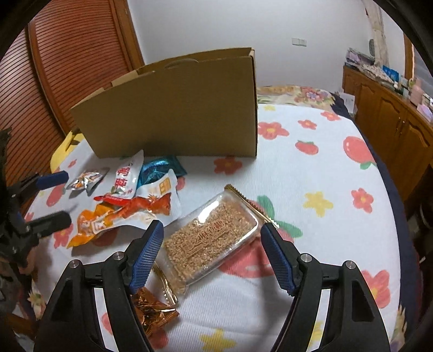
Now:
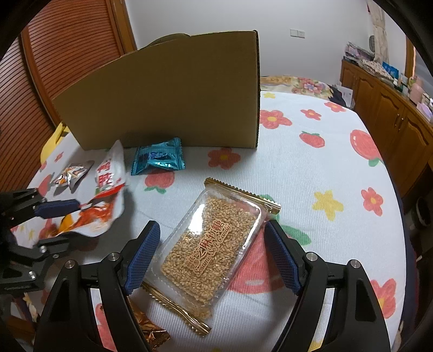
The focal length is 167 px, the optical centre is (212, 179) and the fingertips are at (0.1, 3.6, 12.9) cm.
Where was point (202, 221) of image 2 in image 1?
[209, 217]
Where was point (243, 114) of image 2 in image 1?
[243, 128]
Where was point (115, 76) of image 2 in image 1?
[131, 94]
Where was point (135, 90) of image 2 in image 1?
[149, 106]
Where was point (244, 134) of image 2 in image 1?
[245, 145]
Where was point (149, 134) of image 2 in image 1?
[161, 144]
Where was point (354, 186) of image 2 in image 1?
[344, 187]
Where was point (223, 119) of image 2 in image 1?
[226, 132]
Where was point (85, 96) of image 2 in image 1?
[102, 109]
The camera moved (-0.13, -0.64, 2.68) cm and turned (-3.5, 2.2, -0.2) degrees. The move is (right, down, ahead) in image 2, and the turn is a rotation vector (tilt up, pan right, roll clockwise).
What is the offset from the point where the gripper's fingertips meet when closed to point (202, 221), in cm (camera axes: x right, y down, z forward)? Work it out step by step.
Same point in image 1: (209, 217)
Lens distortion: small
Without the rotation = (209, 217) rotated by (3.5, -2.2, 0.2) degrees = (203, 206)
Disparity in y = 206 - 221 = -15 px
Pixels from centre = 206 - 179 = 27 px
Depth = (focal length * move down - pixels from centre * move ahead) / disparity = (167 * (-0.64) - 27 * 2.68) / (-15) = (-106.88 - 72.36) / (-15) = -179.24 / (-15) = 11.9 cm
Right of the camera = (x - centre x) * depth / focal length = (202 - 212) * 11.9 / 167 = -0.7 cm
Down from the camera = (y - centre y) * depth / focal length = (221 - 179) * 11.9 / 167 = 3.0 cm
Offset = (right, down, depth) - fingertips = (-0.7, 3.0, 11.9) - (0.1, 3.6, 12.9) = (-0.8, -0.6, -1.0) cm
Would closing now pinch that exact spot? yes
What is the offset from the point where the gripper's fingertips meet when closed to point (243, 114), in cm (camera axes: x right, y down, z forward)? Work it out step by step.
Same point in image 1: (243, 128)
Lens distortion: small
Without the rotation = (243, 128) rotated by (3.5, -2.2, 0.2) degrees = (237, 117)
Disparity in x = 237 - 243 = -6 px, too small to triangulate
Depth by eye: about 14.5 cm
Right of the camera: about 2.9 cm
Down from the camera: about -6.0 cm
Offset = (right, down, depth) - fingertips = (2.9, -6.0, 14.5) - (0.1, 3.6, 12.9) = (2.8, -9.6, 1.6) cm
Would closing now pinch that exact spot? no
